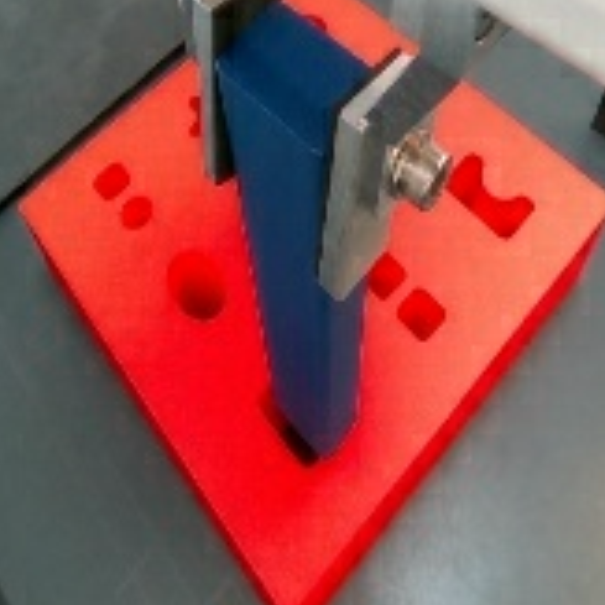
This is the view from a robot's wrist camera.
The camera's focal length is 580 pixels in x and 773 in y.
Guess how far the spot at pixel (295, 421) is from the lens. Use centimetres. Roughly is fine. About 25 centimetres from the camera.
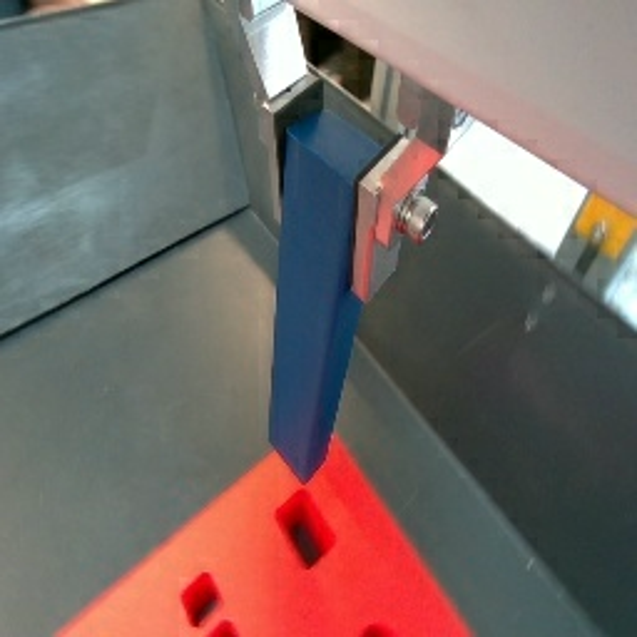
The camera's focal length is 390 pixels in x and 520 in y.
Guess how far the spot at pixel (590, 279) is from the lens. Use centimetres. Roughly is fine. About 29 centimetres from the camera.
